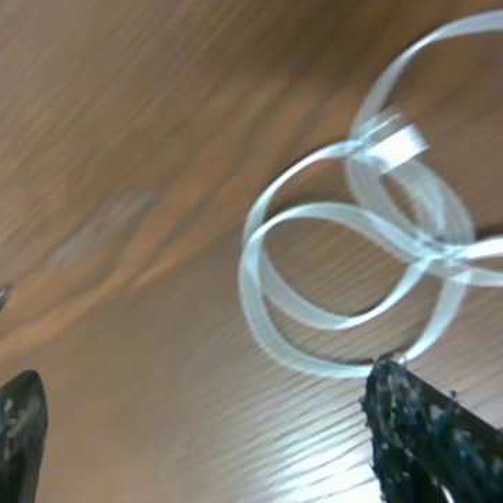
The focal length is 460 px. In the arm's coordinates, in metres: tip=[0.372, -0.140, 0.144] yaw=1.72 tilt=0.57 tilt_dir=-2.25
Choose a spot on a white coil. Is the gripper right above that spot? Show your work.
White coil: pixel (431, 241)
Where the gripper would land: (314, 309)
Offset right in the image ~ 0.054 m
Offset up in the image ~ 0.036 m
Image right, in the arm's axes = (cos(yaw), sin(yaw)) = (cos(1.72), sin(1.72)) = (-0.149, 0.989)
Image up, in the arm's axes = (-sin(yaw), cos(yaw)) = (-0.989, -0.149)
Move = offset right * image right + offset up * image up = 0.054 * (-0.149, 0.989) + 0.036 * (-0.989, -0.149) = (-0.044, 0.048) m
New position = tip + move = (0.372, -0.140) + (-0.044, 0.048) = (0.328, -0.092) m
Distance to move = sqrt((-0.044)**2 + 0.048**2) = 0.065 m
Lined up (within 0.02 m)? 0.065 >= 0.02, so no
